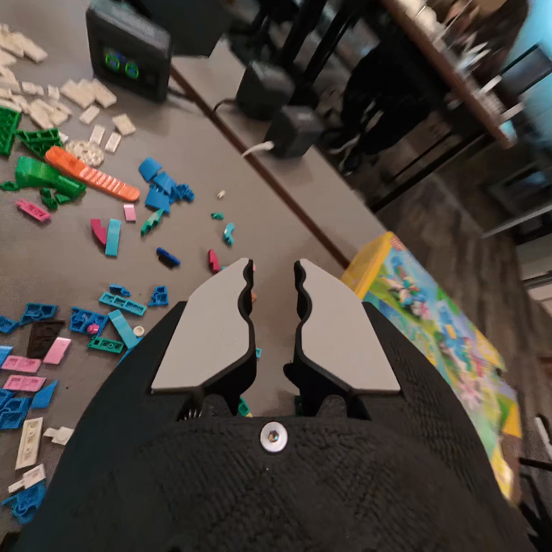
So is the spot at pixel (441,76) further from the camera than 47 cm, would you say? Yes
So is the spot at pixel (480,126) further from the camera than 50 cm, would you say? Yes
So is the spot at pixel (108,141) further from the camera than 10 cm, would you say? Yes
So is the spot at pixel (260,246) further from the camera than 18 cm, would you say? Yes
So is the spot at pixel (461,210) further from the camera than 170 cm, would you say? Yes
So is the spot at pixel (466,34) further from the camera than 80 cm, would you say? Yes
